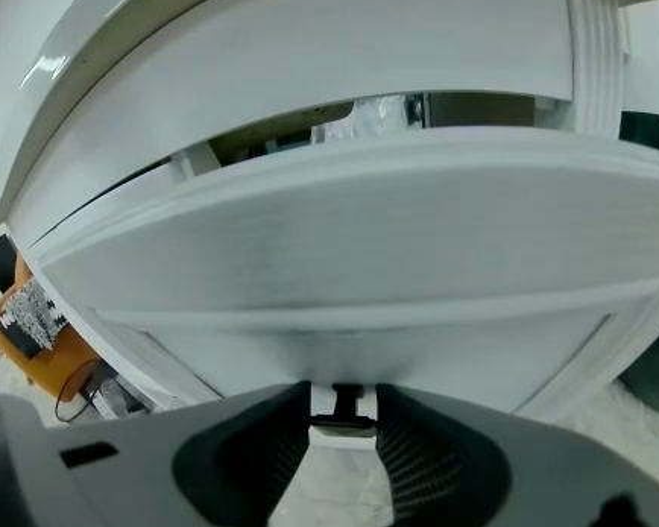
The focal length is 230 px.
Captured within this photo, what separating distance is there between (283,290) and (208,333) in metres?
0.050

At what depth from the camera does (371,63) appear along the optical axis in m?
0.100

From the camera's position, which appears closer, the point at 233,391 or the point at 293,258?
the point at 293,258

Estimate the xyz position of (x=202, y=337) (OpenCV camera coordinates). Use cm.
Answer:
(-6.0, 3.5, 9.8)

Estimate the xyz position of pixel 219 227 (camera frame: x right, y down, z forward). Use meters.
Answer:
(-0.033, -0.011, 0.066)

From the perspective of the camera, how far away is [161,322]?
98 mm

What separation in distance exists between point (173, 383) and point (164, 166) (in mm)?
160

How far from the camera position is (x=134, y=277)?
0.281ft

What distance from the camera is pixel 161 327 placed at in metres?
0.100

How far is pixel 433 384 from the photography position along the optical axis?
0.093 m

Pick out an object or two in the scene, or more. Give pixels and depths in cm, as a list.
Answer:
- small drawer handle [342, 418]: 9.2 cm

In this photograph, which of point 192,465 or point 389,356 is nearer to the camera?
point 192,465

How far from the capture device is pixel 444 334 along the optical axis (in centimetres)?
7.6

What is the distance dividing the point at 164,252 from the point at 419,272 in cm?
8.8

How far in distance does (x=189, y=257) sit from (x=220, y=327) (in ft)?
0.106

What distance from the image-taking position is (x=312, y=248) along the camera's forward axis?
6.6cm

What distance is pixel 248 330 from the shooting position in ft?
0.287

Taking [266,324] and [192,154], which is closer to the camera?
[266,324]
